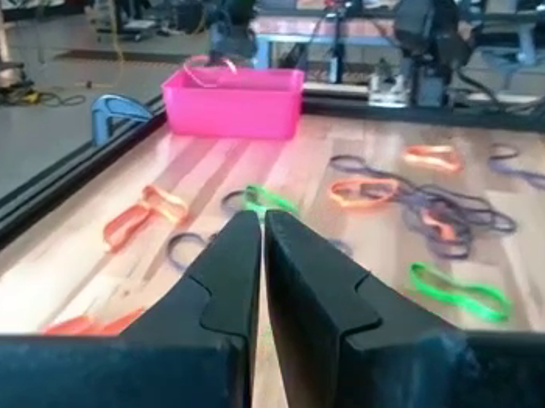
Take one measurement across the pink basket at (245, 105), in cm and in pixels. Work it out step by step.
Actual size ≈ 17.5 cm
Edges: (163, 101), (299, 105)
Size in pixels = √((299 − 163)² + (105 − 101)²) = 136 px
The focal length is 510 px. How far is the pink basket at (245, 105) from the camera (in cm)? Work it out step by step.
Depth = focal length × actual size / size in pixels = 510 × 17.5 / 136 = 65.6 cm
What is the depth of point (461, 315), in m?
0.341
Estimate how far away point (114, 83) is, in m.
4.285
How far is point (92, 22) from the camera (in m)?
5.533
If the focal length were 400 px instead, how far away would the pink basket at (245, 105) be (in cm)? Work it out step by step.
Depth = focal length × actual size / size in pixels = 400 × 17.5 / 136 = 51.5 cm
